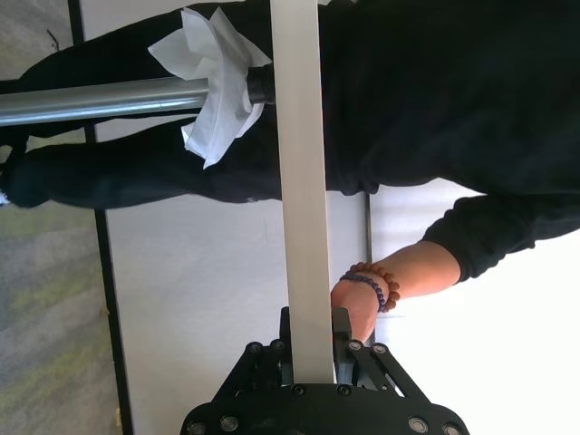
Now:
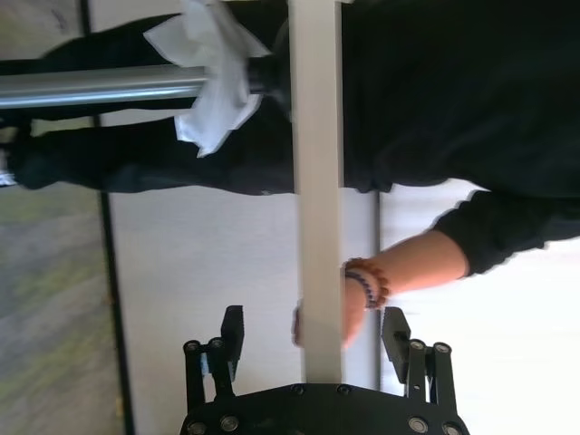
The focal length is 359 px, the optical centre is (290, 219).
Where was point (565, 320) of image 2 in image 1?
[551, 319]
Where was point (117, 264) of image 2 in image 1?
[113, 275]
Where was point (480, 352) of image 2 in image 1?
[471, 353]
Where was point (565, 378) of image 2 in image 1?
[554, 376]
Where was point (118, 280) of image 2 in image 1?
[114, 291]
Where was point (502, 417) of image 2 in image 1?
[495, 417]
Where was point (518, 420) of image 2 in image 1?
[511, 419]
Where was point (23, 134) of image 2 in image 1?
[19, 152]
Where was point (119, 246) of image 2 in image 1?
[115, 258]
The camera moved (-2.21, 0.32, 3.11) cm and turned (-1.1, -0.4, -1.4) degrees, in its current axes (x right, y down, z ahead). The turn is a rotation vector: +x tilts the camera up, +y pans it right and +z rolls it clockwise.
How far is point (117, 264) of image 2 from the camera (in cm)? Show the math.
Same point in image 1: (113, 275)
Lens distortion: small
With the camera's turn undone = (113, 275) rotated by (1.1, 0.4, 1.4) degrees = (115, 264)
Parallax in x = 115 - 117 = -2 px, too small to triangulate
Estimated depth ≈ 132.8 cm
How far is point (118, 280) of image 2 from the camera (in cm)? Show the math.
Same point in image 1: (114, 291)
Lens distortion: small
With the camera's turn undone = (114, 291) rotated by (1.1, 0.4, 1.4) degrees = (116, 279)
Parallax in x = 116 - 118 = -2 px, too small to triangulate
Estimated depth ≈ 133.5 cm
